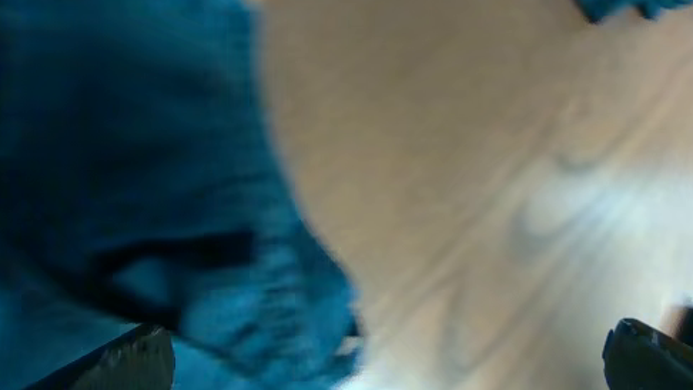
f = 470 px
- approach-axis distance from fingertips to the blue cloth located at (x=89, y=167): 66 millimeters.
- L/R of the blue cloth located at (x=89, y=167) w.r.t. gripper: Left.
